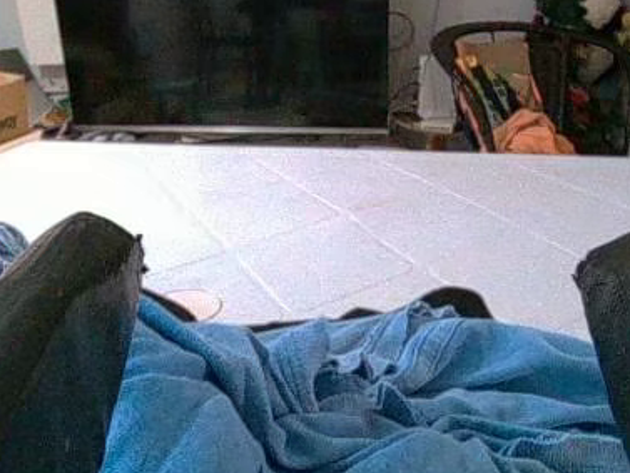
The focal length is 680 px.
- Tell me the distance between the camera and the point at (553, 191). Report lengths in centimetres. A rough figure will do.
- ~65 centimetres.
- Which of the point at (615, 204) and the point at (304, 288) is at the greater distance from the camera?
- The point at (615, 204).
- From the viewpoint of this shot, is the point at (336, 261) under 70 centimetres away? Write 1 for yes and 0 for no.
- 1
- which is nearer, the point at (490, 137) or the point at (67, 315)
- The point at (67, 315).
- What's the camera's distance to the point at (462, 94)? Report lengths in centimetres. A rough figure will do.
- ~167 centimetres.
